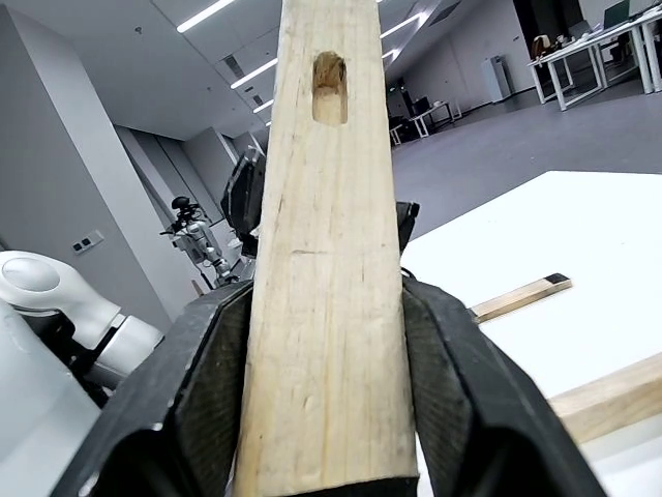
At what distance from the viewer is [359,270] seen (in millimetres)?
85

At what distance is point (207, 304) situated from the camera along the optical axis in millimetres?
74

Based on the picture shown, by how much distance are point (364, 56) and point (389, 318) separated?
3.61 inches

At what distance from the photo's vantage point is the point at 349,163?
9.6 centimetres

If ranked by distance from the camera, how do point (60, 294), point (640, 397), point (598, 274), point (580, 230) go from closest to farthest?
point (640, 397) < point (60, 294) < point (598, 274) < point (580, 230)

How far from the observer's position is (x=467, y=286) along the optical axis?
1.549 ft

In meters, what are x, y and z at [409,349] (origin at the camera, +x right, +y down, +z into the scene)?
(0.020, 0.020, 0.078)

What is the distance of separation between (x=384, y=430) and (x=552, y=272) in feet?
1.416

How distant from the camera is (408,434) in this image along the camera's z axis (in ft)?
0.233

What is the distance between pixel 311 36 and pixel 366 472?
13.2 centimetres

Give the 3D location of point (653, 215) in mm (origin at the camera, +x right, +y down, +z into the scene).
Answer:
(417, -67, 397)

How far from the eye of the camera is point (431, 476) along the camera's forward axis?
6.5 cm

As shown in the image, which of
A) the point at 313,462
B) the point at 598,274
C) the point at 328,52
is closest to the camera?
the point at 313,462

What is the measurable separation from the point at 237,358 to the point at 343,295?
3.0 cm

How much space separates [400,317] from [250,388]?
0.040 m

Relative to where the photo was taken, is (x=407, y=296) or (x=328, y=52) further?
(x=328, y=52)

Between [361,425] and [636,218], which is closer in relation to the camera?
[361,425]

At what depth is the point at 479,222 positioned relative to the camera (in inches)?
25.54

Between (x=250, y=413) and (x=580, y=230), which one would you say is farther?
(x=580, y=230)

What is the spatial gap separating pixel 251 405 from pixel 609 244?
499mm

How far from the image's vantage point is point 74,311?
291 mm

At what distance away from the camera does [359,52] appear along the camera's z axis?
0.109 m

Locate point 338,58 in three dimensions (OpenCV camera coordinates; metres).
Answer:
(0.004, -0.071, 0.107)
